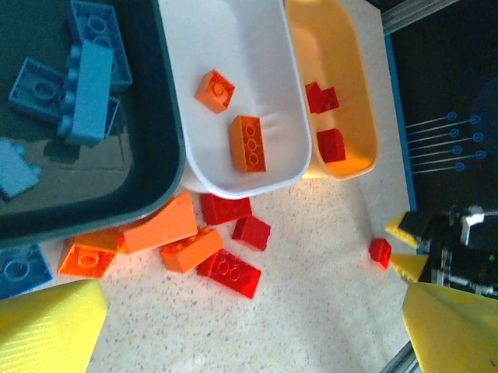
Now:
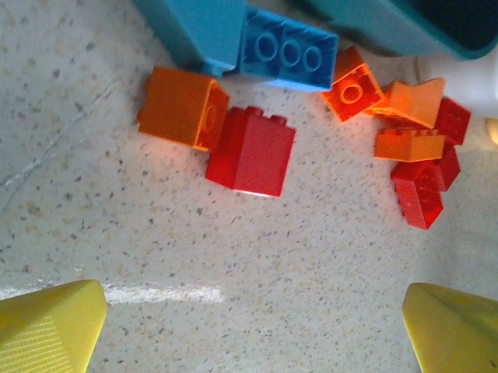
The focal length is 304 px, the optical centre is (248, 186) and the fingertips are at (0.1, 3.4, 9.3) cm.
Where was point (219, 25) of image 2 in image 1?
out of view
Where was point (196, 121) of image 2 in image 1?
out of view
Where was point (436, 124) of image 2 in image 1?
[207, 221]
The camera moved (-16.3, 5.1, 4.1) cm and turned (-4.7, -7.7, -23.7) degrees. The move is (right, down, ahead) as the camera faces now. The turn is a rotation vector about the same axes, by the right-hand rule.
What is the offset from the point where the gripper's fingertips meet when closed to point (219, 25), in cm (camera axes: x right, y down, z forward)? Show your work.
Same point in image 1: out of view, so can't triangulate
Depth by eye ≈ 12.9 cm
Right of the camera = (x - centre x) · depth / focal length = (219 - 248) · 12.9 / 304 = -1.2 cm
Down from the camera = (y - centre y) · depth / focal length = (25 - 186) · 12.9 / 304 = -6.8 cm
From the fingertips = (right, down, depth) - fingertips = (-1.2, -6.8, 12.9) - (0.1, 3.4, 9.3) = (-1.3, -10.2, 3.6) cm
If I closed now, would that point be between the fingertips? no
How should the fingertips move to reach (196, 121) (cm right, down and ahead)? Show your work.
Same point in image 1: out of view, so can't triangulate
Depth by eye ≈ 13.2 cm
Right of the camera = (x - centre x) · depth / focal length = (196 - 248) · 13.2 / 304 = -2.3 cm
Down from the camera = (y - centre y) · depth / focal length = (121 - 186) · 13.2 / 304 = -2.8 cm
From the fingertips = (right, down, depth) - fingertips = (-2.3, -2.8, 13.2) - (0.1, 3.4, 9.3) = (-2.4, -6.2, 3.9) cm
If I closed now, would that point be between the fingertips? no
